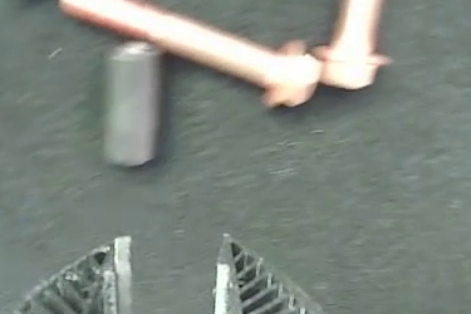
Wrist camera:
how wide the loose sleeve @ x=132, y=103 is?
=> 1.7 cm
Give the true size of the loose sleeve @ x=132, y=103 along its longest axis.
=> 3.9 cm
